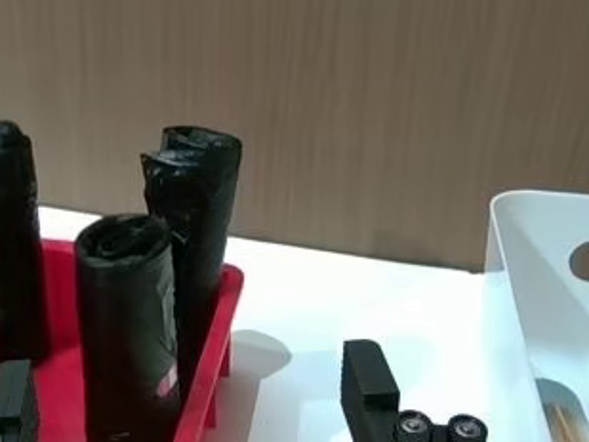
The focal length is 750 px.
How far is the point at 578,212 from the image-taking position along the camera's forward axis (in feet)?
1.607

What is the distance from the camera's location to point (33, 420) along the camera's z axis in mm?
148

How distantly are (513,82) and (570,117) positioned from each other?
0.046 meters

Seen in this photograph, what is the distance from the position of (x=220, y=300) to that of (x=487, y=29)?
0.268 meters

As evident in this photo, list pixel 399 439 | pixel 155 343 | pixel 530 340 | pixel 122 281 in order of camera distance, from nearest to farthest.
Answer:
pixel 399 439, pixel 122 281, pixel 155 343, pixel 530 340

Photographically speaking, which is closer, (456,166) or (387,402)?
(387,402)

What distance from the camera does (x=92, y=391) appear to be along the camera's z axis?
341 millimetres

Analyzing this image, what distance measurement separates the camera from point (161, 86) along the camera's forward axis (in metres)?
0.601

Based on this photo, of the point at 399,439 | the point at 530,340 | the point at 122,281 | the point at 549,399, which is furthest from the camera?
the point at 530,340

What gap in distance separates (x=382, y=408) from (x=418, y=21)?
0.434 meters

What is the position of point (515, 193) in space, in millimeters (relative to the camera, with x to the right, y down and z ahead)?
(132, -18, 483)

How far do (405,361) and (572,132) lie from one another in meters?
0.201

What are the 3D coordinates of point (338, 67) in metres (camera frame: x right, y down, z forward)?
(0.032, -0.116, 0.568)

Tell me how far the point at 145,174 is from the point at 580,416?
0.855 ft

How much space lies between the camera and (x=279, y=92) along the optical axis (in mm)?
586

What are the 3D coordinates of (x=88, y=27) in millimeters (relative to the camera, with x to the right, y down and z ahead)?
(-168, -158, 588)

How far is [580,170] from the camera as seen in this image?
57.2 cm

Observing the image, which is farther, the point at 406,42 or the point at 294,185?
the point at 294,185

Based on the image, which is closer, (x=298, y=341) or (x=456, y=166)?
(x=298, y=341)

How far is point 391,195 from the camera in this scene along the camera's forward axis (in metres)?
0.610

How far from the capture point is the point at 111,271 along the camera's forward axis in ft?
0.981

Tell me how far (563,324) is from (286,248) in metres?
0.219

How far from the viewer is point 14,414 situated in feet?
0.465
